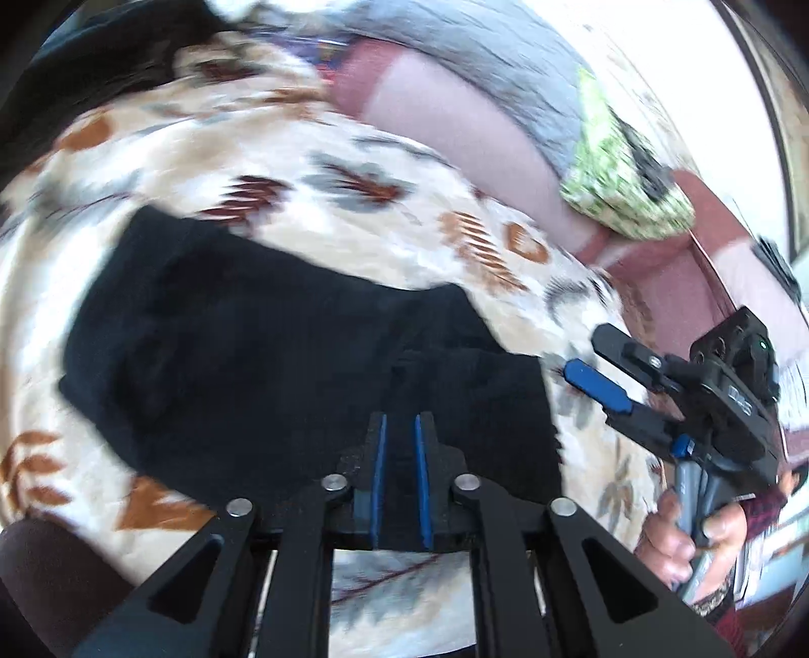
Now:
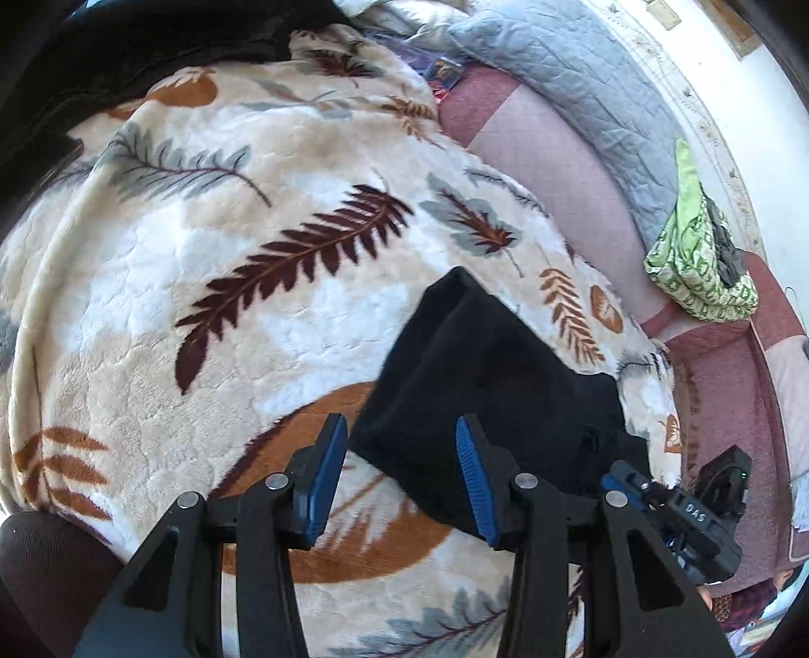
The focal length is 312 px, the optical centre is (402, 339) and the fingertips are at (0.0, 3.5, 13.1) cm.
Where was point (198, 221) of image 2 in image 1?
[106, 241]
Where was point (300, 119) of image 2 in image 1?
[180, 133]
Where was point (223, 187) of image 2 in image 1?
[122, 208]
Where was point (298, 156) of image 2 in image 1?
[181, 165]
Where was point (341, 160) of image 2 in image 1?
[223, 159]
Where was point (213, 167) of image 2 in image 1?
[113, 194]
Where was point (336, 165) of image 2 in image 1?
[220, 164]
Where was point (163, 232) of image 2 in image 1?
[81, 257]
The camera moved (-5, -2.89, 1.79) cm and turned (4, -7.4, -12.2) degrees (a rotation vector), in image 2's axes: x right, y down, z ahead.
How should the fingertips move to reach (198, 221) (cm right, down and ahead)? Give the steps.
In image 1: (106, 241)
Lens distortion: too large to triangulate
Depth by eye ≈ 14.5 cm
Right of the camera ≈ -12.0 cm
Down from the camera ≈ -6.9 cm
Offset = (right, down, depth) − fingertips = (-12.0, -6.9, 14.5) − (0.0, 3.5, 13.1) = (-12.0, -10.4, 1.4) cm
Between the fingers? no
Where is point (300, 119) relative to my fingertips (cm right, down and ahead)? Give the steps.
In image 1: (180, 133)
Lens distortion: too large to triangulate
Depth by eye ≈ 20.1 cm
Right of the camera ≈ -8.5 cm
Down from the camera ≈ -18.2 cm
Offset = (right, down, depth) − fingertips = (-8.5, -18.2, 20.1) − (0.0, 3.5, 13.1) = (-8.5, -21.7, 7.0) cm
Between the fingers? no
